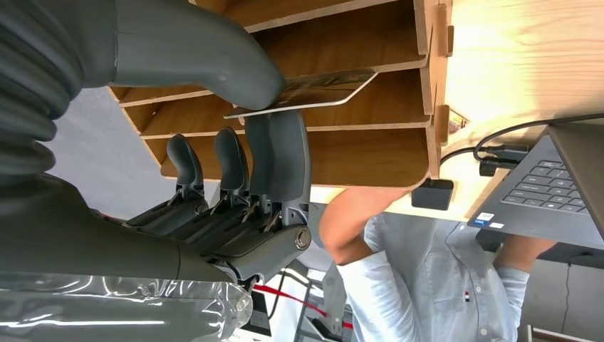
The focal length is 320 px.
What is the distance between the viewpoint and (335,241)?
1.624 feet

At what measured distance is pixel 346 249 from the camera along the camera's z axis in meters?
0.501

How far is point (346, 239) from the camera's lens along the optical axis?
0.492 meters
